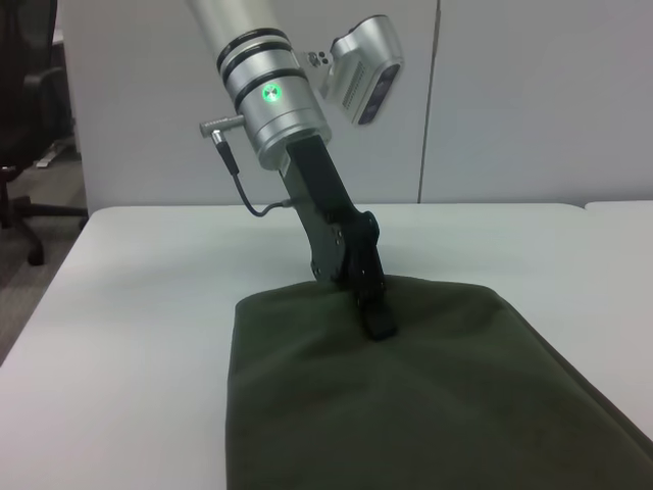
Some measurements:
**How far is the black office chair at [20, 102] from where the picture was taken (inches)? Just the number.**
82.8

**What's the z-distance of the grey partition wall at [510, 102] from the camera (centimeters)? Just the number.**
77.5

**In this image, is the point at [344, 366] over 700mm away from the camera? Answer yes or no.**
no

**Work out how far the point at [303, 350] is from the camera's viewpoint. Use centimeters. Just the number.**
42.2

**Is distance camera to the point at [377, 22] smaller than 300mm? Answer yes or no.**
no

